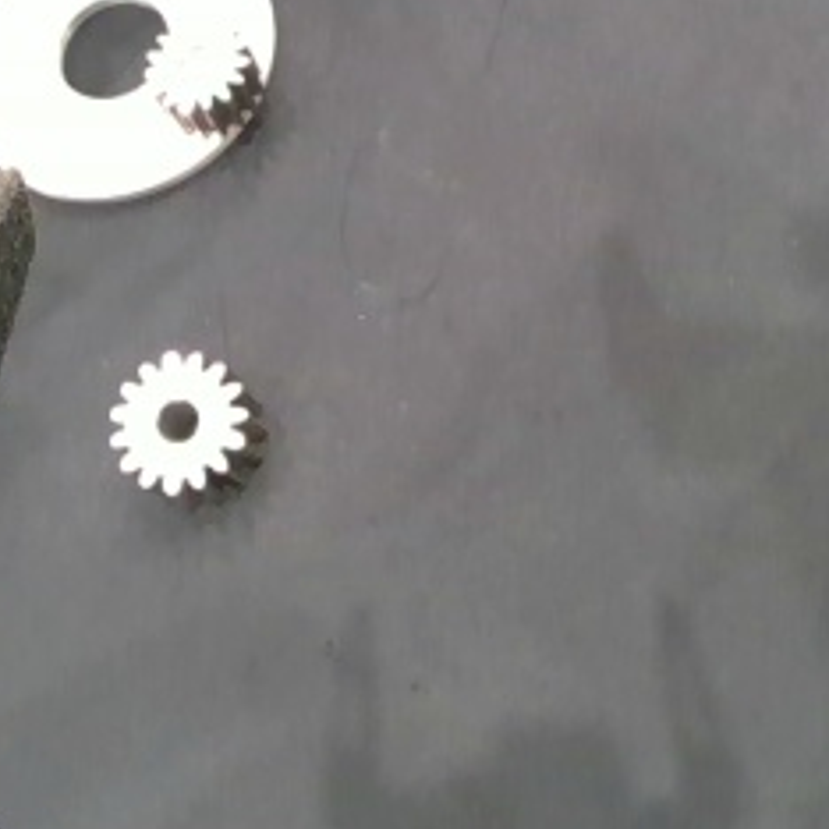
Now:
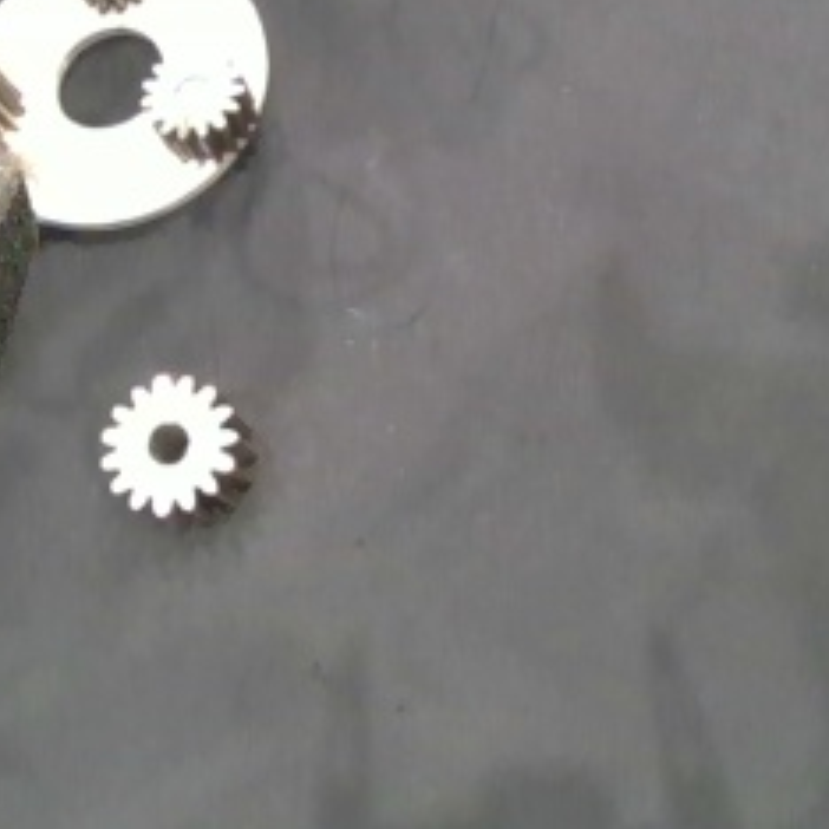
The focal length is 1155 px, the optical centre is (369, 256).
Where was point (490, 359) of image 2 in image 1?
[504, 333]
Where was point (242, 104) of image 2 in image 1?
[248, 76]
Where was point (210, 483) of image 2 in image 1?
[221, 462]
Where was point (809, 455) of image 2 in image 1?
[828, 430]
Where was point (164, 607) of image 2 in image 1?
[175, 584]
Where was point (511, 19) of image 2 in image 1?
out of view
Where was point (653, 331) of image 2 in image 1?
[670, 304]
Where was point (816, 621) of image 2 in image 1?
out of view
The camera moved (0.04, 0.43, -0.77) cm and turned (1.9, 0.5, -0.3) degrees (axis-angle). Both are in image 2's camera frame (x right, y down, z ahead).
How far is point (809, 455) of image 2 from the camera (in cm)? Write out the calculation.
Same point in image 1: (828, 430)
Lens distortion: small
Without the rotation = (828, 430) rotated by (-1.9, -0.5, 0.3) degrees = (818, 471)
Shift in y = 471 - 455 = 16 px
Pixels from centre = 471 - 256 = 215 px
Depth = (focal length * move down - pixels from centre * move ahead) / shift = (1155 * 0.43 - 215 * (-0.77)) / 16 = (496.65 - (-165.55)) / 16 = 662.2 / 16 = 41.4 cm
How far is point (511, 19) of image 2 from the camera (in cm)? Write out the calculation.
Same point in image 1: out of view, so can't triangulate
Depth ~ 48.8 cm
